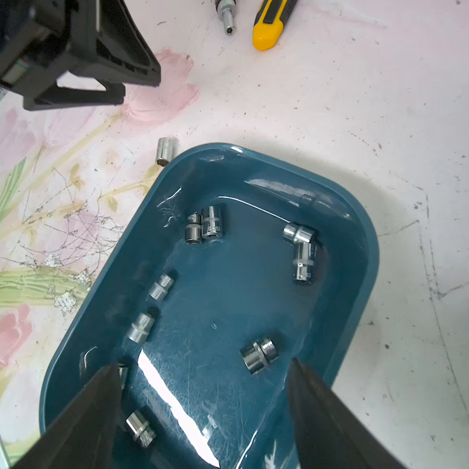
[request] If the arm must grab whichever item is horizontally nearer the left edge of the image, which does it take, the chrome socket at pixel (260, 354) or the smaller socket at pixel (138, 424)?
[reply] the smaller socket
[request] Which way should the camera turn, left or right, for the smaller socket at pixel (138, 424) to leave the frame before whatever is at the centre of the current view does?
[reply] right
